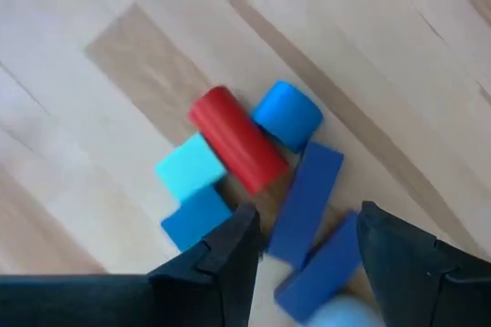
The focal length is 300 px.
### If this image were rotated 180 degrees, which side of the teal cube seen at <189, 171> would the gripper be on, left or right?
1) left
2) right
1)

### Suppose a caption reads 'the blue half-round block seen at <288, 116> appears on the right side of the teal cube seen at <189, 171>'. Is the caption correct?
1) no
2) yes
2)

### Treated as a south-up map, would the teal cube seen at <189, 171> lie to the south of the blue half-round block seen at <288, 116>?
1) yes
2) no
2)

